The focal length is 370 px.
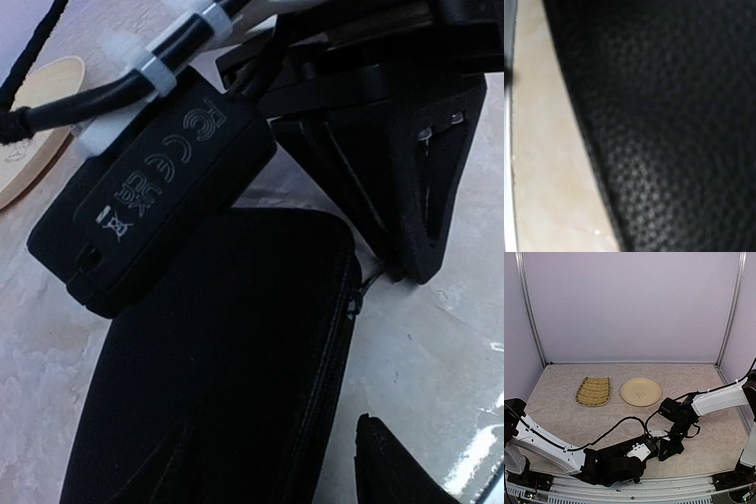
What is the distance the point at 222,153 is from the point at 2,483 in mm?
243

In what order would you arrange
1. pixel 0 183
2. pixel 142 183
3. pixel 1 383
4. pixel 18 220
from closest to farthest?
pixel 142 183
pixel 1 383
pixel 18 220
pixel 0 183

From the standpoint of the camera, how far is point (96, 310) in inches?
2.66

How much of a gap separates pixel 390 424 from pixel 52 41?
64.6 centimetres

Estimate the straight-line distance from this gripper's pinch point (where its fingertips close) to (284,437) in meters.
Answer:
0.020

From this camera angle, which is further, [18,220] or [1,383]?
[18,220]

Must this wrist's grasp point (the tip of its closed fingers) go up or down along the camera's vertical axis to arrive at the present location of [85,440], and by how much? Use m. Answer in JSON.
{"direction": "down", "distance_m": 0.030}

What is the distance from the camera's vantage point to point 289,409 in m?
0.115

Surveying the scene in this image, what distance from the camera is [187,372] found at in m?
0.134

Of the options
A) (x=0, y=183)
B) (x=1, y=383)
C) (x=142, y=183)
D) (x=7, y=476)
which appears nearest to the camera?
(x=142, y=183)

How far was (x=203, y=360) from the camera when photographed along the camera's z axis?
134 millimetres

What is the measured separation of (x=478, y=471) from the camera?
0.339ft

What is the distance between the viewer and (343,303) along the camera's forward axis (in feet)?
0.421

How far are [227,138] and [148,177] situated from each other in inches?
0.65

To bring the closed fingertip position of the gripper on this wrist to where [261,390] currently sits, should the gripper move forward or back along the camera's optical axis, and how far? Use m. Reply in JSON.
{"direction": "forward", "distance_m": 0.027}

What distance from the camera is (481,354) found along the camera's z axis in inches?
4.81

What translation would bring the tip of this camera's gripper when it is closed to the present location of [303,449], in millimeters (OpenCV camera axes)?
(10, 14, 16)

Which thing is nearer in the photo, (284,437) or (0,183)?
(284,437)

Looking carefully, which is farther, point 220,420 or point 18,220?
point 18,220

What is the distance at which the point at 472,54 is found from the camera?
0.068 meters

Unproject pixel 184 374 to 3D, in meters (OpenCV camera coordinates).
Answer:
(-0.026, 0.046, 0.134)

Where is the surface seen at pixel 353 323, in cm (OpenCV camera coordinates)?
(4.0, 2.9, 14.3)

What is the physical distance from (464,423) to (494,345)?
3.3 cm

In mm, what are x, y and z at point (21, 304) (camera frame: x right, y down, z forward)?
(-158, 36, 219)

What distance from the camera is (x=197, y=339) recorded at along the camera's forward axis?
139 mm

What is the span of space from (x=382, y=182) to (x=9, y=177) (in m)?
0.332
